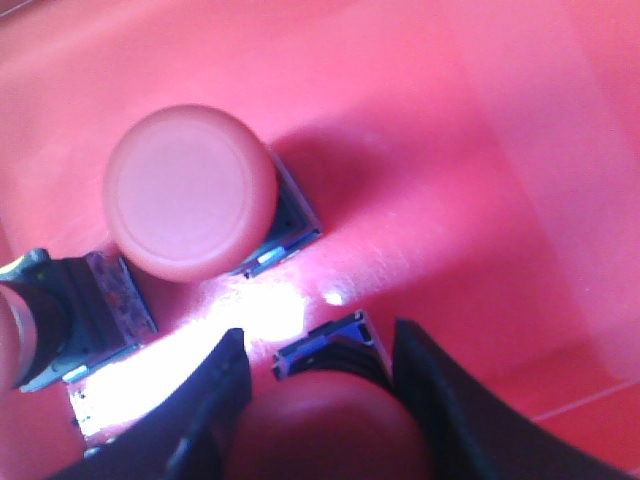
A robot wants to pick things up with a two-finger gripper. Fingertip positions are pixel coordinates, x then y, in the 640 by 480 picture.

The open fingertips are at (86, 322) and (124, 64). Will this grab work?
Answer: No

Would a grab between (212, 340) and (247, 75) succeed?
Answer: Yes

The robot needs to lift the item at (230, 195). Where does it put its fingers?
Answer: [[186, 313], [262, 99]]

